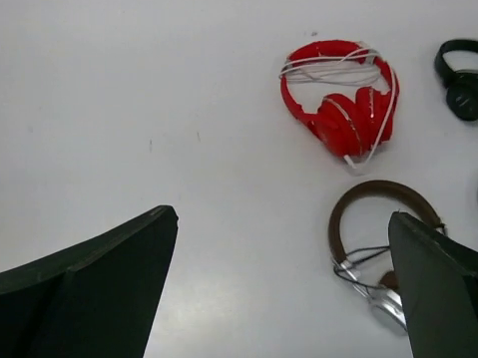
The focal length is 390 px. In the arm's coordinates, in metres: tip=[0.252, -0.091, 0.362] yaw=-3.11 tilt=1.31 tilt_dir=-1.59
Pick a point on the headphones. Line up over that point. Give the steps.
Headphones: pixel (376, 188)
Going straight down, the gripper lands at: (244, 306)
Offset right in the picture: about 0.174 m
Offset up in the picture: about 0.159 m
Picture right, in the arm's axes = (cos(yaw), sin(yaw)) = (cos(-3.11), sin(-3.11)) = (-1.000, -0.032)
Picture up, in the arm's axes = (-sin(yaw), cos(yaw)) = (0.032, -1.000)
Move = offset right * picture right + offset up * picture up = 0.174 * (-1.000, -0.032) + 0.159 * (0.032, -1.000) = (-0.169, -0.165) m
Target = tip + move = (0.252, -0.091) + (-0.169, -0.165) = (0.083, -0.256) m
Distance to move = sqrt((-0.169)^2 + (-0.165)^2) = 0.236 m
Lined up already (within 0.02 m)? 0.236 >= 0.02, so no
